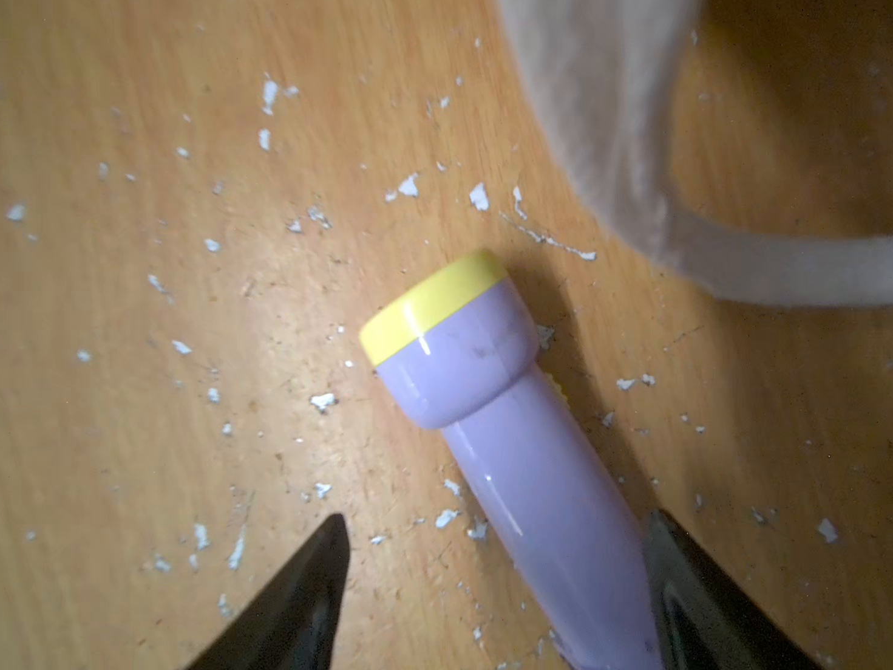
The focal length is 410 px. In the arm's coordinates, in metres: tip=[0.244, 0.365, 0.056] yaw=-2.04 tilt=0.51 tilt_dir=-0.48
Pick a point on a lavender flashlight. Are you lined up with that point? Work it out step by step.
Lavender flashlight: pixel (501, 434)
Going straight down, the gripper lands at: (497, 514)
Offset right in the image: about 0.000 m
Offset up in the image: about 0.020 m
Image right, in the arm's axes = (cos(yaw), sin(yaw)) = (cos(-2.04), sin(-2.04)) = (-0.452, -0.892)
Image up, in the arm's axes = (-sin(yaw), cos(yaw)) = (0.892, -0.452)
Move = offset right * image right + offset up * image up = 0.000 * (-0.452, -0.892) + 0.020 * (0.892, -0.452) = (0.018, -0.009) m
Target = tip + move = (0.244, 0.365) + (0.018, -0.009) = (0.262, 0.356) m
Distance to move = sqrt(0.018^2 + (-0.009)^2) = 0.02012 m
Lined up (within 0.02 m)? 0.02012 >= 0.02, so no
